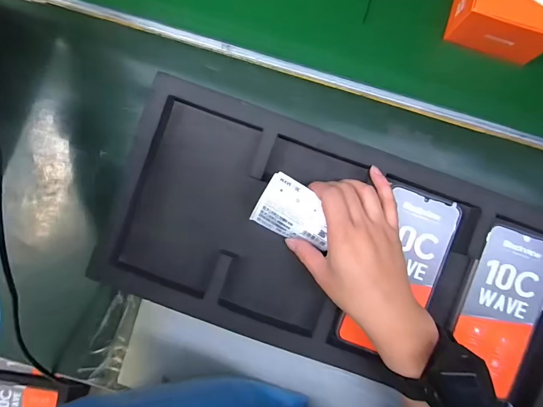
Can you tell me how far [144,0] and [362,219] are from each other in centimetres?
67.4

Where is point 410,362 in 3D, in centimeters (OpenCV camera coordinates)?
(11.3, 13.0, 28.3)

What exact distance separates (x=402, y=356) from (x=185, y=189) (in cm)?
26.1

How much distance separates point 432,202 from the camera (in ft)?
1.155

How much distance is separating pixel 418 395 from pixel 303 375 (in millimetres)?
139

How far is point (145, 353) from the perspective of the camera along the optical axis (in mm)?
379

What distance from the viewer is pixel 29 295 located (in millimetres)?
385

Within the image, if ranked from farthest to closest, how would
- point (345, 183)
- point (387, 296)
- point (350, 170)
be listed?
point (350, 170), point (345, 183), point (387, 296)

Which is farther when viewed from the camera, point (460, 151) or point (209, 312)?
point (460, 151)

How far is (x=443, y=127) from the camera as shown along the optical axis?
1.249 ft

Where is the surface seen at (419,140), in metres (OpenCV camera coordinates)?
(0.167, -0.071, 0.385)

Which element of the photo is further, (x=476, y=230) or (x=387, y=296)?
(x=476, y=230)

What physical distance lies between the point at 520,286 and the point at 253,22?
648 mm

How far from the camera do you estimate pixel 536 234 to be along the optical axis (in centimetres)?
34.4

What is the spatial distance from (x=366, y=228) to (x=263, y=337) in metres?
0.152

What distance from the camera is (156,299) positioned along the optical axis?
1.144 feet

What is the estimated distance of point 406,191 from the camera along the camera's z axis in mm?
351

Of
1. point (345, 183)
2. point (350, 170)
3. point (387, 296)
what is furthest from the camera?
point (350, 170)

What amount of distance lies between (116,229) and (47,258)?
103 mm

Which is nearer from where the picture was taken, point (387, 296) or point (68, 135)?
point (387, 296)

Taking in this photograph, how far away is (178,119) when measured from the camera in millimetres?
369

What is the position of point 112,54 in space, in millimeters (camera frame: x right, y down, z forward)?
(-179, -169, 380)

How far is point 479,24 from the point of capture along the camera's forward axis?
0.357 m
